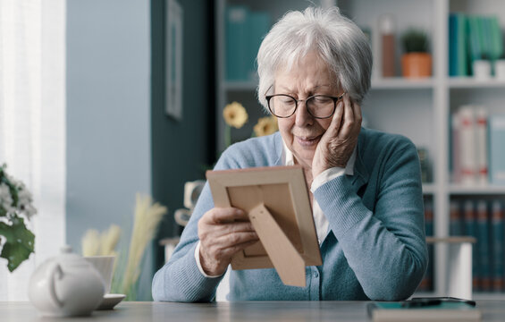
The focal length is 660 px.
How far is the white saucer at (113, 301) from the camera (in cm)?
121.1
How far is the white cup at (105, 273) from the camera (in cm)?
122.2
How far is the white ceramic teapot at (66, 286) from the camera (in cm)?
106.1
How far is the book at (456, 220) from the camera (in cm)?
335.9
